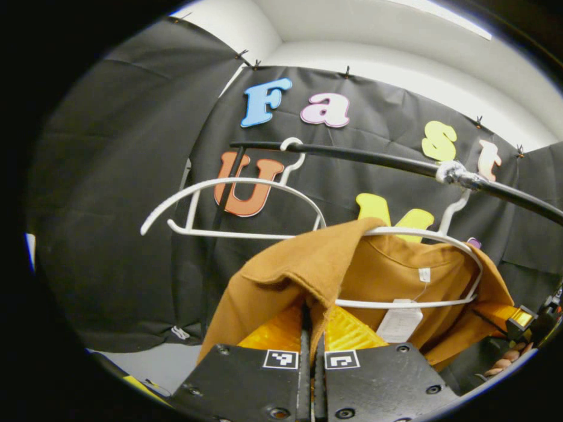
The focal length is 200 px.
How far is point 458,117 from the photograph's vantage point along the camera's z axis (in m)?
0.473

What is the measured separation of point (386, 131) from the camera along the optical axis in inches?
23.92

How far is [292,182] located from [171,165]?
1.808 feet

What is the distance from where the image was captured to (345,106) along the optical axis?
64.8 centimetres

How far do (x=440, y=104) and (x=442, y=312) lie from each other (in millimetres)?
955

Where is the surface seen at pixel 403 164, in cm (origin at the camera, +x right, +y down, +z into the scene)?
(12.7, -5.8, 16.6)

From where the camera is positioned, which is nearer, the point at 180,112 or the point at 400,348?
the point at 400,348

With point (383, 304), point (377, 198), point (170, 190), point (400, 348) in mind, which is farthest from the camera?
point (170, 190)

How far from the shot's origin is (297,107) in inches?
27.70

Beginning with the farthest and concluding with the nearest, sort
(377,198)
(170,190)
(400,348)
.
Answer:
1. (170,190)
2. (377,198)
3. (400,348)

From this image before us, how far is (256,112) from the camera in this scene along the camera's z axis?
0.742 m

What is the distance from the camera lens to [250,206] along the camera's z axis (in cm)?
72.6

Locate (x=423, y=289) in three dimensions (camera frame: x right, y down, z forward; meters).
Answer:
(0.136, 0.091, 0.135)

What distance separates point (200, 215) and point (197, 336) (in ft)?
2.693

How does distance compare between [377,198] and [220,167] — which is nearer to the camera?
[377,198]

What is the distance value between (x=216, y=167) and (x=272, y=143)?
0.561m

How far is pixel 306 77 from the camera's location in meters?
0.707

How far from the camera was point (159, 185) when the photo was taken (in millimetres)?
716

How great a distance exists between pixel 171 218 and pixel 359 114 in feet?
3.223

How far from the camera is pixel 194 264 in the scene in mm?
847

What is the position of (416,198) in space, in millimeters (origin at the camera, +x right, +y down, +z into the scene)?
(479, -52, 559)

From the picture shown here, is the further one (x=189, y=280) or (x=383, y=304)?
(x=189, y=280)

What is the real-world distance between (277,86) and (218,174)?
541mm
